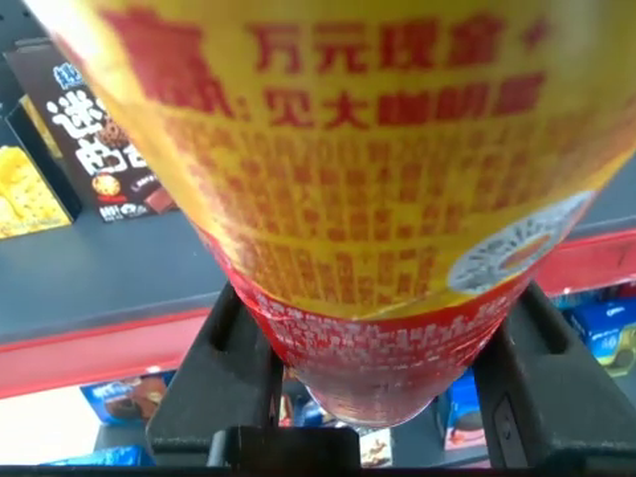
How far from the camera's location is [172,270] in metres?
0.329

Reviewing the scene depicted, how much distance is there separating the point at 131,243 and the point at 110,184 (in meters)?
0.049

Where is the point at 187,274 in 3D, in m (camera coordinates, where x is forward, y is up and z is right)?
(0.324, -0.027, -0.095)

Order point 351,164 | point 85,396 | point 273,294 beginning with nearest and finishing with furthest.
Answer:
point 351,164 < point 273,294 < point 85,396

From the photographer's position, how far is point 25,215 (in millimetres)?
369

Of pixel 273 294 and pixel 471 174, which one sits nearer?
pixel 471 174

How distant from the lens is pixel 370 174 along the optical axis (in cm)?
3.4

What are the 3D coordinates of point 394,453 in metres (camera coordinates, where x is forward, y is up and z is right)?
(0.591, -0.296, 0.105)

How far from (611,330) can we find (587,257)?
251mm

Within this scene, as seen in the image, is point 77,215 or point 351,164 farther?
point 77,215

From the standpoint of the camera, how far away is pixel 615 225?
0.313 meters

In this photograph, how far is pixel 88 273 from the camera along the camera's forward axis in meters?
0.336

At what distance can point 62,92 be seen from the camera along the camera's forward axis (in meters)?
0.305

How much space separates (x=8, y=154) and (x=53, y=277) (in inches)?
3.87

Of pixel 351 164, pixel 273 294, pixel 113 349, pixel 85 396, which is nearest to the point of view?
pixel 351 164

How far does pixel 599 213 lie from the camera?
322mm

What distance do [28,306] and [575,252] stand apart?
39.1cm

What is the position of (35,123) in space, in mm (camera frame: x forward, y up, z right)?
(346, 89, -218)

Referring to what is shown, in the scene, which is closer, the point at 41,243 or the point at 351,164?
the point at 351,164

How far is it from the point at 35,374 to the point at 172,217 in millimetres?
150

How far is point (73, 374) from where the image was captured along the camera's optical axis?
312 mm

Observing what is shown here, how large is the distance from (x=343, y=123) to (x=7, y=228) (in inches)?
16.92

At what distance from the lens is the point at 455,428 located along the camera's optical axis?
0.550m
